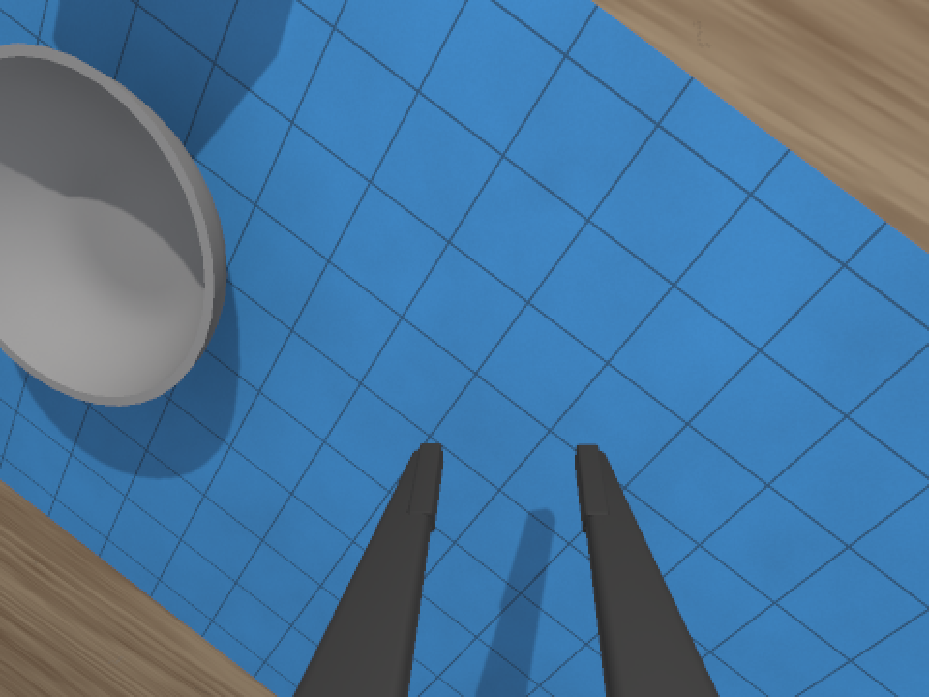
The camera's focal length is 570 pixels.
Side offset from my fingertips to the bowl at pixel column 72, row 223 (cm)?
14.6 centimetres left
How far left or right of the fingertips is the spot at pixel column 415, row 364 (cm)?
3.0 centimetres left
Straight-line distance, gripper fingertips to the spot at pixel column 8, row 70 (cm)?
around 17.1 centimetres
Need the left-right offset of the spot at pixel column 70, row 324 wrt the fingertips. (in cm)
14.9 centimetres left
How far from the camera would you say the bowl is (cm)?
around 18.9 centimetres
